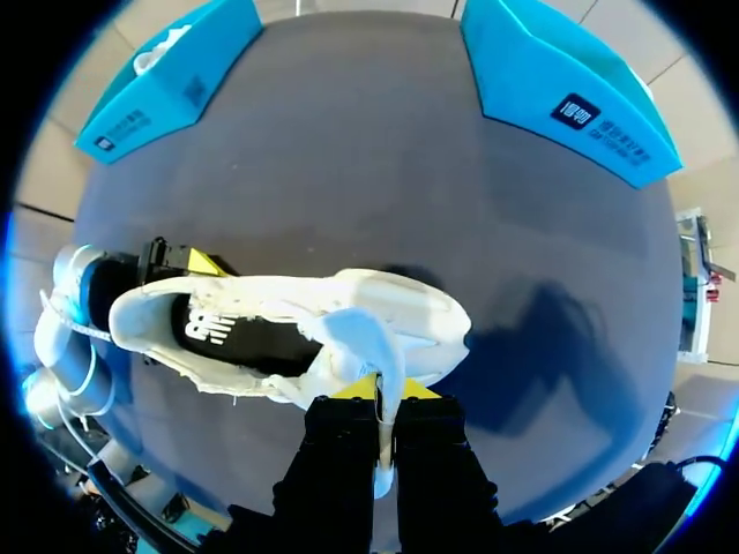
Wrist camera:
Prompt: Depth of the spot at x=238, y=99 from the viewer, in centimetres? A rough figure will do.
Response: Estimated at 22 centimetres.

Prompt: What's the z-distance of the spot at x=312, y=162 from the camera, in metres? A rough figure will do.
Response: 0.22 metres or so.

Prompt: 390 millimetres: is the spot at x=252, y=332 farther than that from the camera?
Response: No

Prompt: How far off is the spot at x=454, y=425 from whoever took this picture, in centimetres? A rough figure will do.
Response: I'd estimate 7 centimetres.

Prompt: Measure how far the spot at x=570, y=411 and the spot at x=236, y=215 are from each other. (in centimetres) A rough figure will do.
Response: Just about 48 centimetres.

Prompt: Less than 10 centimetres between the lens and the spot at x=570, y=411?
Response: No

